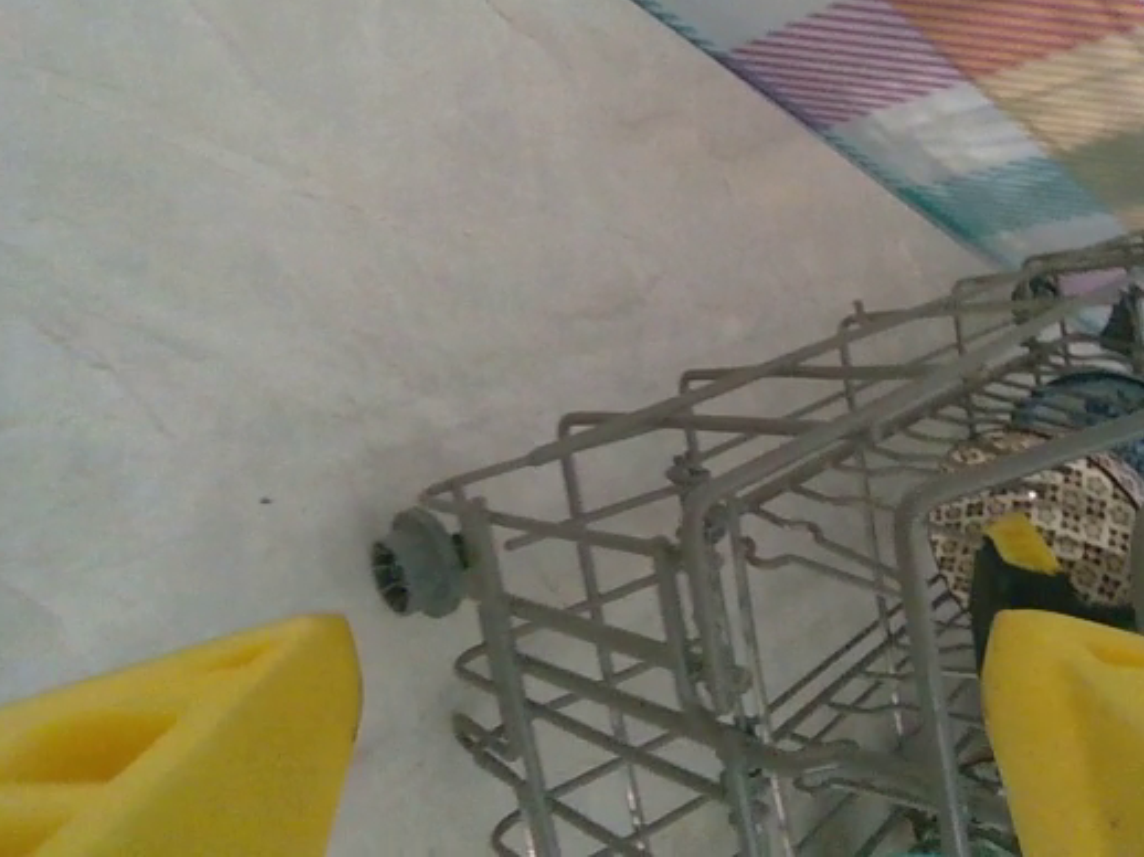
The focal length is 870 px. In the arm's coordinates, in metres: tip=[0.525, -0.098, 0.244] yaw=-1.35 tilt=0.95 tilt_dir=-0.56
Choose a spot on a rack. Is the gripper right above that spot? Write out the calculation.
Rack: pixel (787, 696)
Going straight down, the gripper lands at: (139, 541)
Error right in the picture ≈ 0.282 m
Error up in the picture ≈ -0.090 m
Picture right, in the arm's axes = (cos(yaw), sin(yaw)) = (cos(-1.35), sin(-1.35)) = (0.219, -0.976)
Picture up, in the arm's axes = (-sin(yaw), cos(yaw)) = (0.976, 0.219)
Move = error right × picture right + error up × picture up = 0.282 × (0.219, -0.976) + (-0.090) × (0.976, 0.219) = (-0.026, -0.295) m
Goal = tip + move = (0.525, -0.098) + (-0.026, -0.295) = (0.499, -0.393) m
Distance to move = √((-0.026)² + (-0.295)²) = 0.296 m
Lined up (within 0.02 m)? 0.296 ≥ 0.02, so no
